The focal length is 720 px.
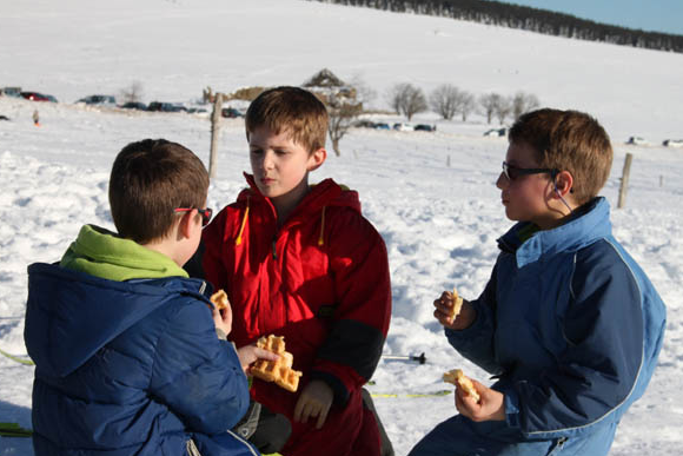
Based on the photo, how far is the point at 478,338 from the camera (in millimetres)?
2534

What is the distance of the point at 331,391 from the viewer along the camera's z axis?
102 inches

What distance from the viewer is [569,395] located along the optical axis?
2.06 meters

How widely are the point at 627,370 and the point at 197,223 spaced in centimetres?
130

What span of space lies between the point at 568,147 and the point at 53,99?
4258cm

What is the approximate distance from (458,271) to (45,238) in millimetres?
3598

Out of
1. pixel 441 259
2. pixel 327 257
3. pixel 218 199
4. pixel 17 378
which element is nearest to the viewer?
pixel 327 257

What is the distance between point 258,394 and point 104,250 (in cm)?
112

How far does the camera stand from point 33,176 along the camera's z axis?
894 cm

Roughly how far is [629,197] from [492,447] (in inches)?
704

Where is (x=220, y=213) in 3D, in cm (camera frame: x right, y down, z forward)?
(-49, -6, 292)

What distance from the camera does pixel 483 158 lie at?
2933 centimetres

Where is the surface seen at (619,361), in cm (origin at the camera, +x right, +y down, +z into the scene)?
(80, 38, 203)

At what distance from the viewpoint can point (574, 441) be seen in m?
2.23

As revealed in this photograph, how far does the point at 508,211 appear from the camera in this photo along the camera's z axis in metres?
2.36

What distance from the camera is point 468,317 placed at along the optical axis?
8.26 feet

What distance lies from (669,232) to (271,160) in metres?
6.96

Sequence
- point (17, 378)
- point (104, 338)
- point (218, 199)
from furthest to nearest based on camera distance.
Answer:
point (218, 199)
point (17, 378)
point (104, 338)

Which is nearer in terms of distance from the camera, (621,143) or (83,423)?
(83,423)

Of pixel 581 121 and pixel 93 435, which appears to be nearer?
pixel 93 435

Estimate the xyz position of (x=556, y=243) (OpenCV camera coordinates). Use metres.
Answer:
(0.67, 0.05, 2.23)

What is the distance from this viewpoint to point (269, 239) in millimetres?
2780

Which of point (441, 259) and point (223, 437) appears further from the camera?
point (441, 259)
